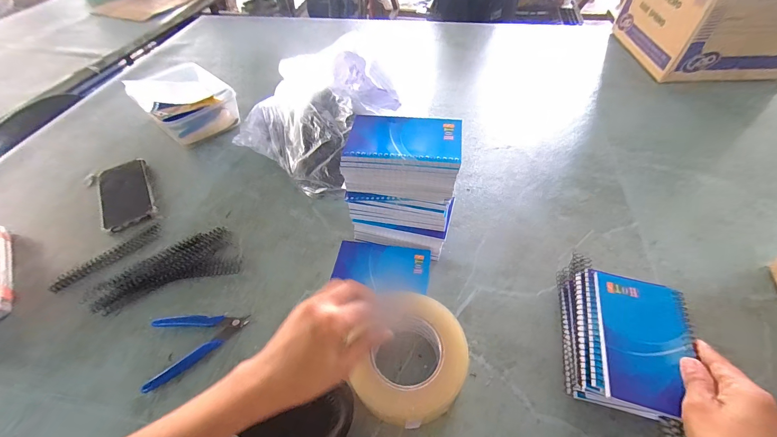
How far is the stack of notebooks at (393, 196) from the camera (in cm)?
44.8
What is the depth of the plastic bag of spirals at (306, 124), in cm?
61.8
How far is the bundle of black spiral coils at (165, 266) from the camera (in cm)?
48.6
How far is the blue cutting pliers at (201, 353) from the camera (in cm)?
42.2
